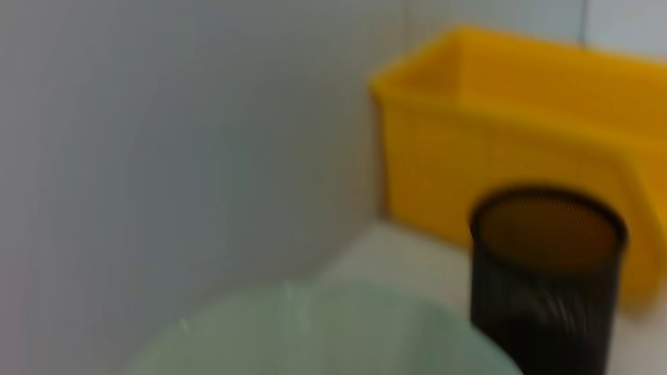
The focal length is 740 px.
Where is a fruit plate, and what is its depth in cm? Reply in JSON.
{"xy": [328, 364], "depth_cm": 43.0}
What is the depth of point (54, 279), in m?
0.349
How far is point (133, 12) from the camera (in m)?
0.348
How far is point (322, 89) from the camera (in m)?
0.488
